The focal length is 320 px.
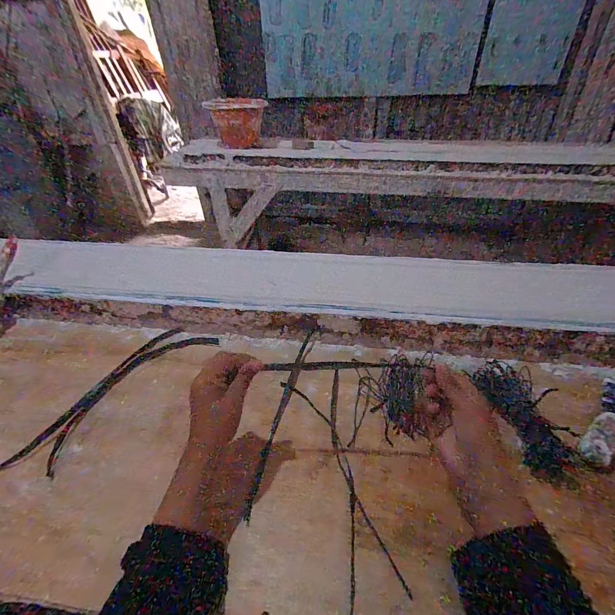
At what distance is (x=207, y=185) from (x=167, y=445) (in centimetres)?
122.9

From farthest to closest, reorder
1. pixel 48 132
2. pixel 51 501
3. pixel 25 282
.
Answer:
pixel 48 132 > pixel 25 282 > pixel 51 501

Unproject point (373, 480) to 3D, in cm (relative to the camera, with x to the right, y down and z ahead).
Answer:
(8.0, 20.8, 38.7)

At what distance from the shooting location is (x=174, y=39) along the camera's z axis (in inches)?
71.11

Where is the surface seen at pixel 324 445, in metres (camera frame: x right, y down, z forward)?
(0.022, 0.181, 0.421)

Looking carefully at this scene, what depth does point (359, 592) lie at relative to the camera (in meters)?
0.31

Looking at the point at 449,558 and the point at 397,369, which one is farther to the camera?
the point at 397,369

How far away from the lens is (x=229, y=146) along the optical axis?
1.36 m

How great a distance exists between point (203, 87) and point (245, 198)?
1014 mm

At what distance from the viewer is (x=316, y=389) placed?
48.8 centimetres

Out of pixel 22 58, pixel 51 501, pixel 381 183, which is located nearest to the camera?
pixel 51 501

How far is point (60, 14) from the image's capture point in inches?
71.40

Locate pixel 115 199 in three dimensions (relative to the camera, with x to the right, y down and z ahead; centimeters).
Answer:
(-145.4, -82.1, 243.9)

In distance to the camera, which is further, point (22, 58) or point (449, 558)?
point (22, 58)

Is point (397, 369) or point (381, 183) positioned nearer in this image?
point (397, 369)

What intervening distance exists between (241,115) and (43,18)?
1.53 metres

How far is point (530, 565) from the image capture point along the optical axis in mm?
298

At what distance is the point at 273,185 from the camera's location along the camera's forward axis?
1.39 meters

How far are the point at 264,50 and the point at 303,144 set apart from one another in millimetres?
791

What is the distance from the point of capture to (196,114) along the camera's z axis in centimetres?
200.5

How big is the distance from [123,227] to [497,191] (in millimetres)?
2524

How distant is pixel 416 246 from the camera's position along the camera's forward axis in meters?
1.41

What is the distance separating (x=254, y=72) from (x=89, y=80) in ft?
3.50
